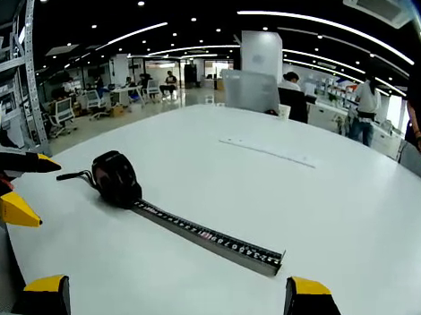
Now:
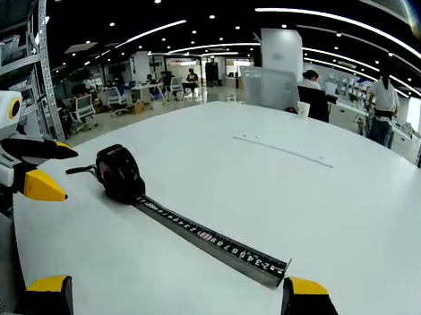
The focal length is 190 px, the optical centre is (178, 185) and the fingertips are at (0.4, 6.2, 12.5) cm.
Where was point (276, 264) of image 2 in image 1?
[272, 255]
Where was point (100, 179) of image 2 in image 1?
[94, 184]
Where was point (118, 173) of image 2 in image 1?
[117, 178]
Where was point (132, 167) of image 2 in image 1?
[130, 173]
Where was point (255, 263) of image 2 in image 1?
[254, 256]
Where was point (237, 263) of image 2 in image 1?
[237, 257]
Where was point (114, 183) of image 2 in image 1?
[112, 189]
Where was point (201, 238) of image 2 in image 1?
[202, 237]
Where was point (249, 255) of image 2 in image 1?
[247, 250]
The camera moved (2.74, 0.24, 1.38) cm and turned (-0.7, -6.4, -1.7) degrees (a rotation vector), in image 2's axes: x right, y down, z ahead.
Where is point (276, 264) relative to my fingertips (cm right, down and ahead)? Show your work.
In image 1: (272, 255)
Lens distortion: noticeable, but triangulation still works here
Corrected for the turn = (272, 255) rotated by (0.7, 6.4, 1.7) degrees = (297, 260)
Disparity in x = 297 − 276 = 21 px
Pixels from centre = 297 − 178 = 119 px
Depth = (focal length × move right − pixels from centre × move ahead) / disparity = (190 × 2.74 − 119 × 1.38) / 21 = (520.6 − 164.22) / 21 = 356.38 / 21 = 17.0 cm
Right of the camera ≈ 10.5 cm
Down from the camera ≈ 8.3 cm
Offset = (right, down, depth) − fingertips = (10.5, 8.3, 17.0) − (0.4, 6.2, 12.5) = (10.1, 2.1, 4.5) cm
Between the fingers? no
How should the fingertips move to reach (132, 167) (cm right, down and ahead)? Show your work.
In image 1: (130, 173)
Lens distortion: small
Corrected for the turn = (130, 173) rotated by (0.7, 6.4, 1.7) degrees = (152, 170)
Disparity in x = 152 − 132 = 20 px
Pixels from centre = 152 − 178 = -26 px
Depth = (focal length × move right − pixels from centre × move ahead) / disparity = (190 × 2.74 − (-26) × 1.38) / 20 = (520.6 − (-35.88)) / 20 = 556.48 / 20 = 27.8 cm
Right of the camera ≈ -6.9 cm
Down from the camera ≈ -2.7 cm
Offset = (right, down, depth) − fingertips = (-6.9, -2.7, 27.8) − (0.4, 6.2, 12.5) = (-7.3, -8.9, 15.3) cm
Between the fingers? no
